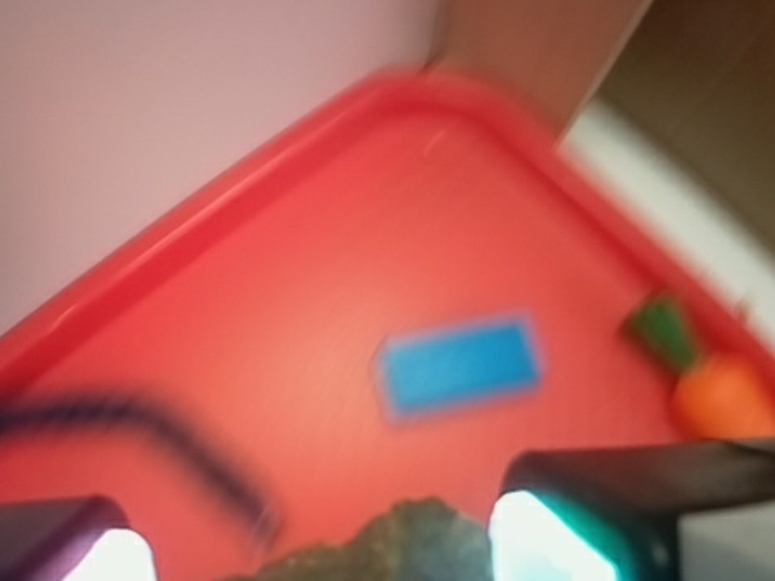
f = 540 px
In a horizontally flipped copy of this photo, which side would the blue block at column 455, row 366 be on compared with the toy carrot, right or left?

Right

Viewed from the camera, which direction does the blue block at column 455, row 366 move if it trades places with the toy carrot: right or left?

Right

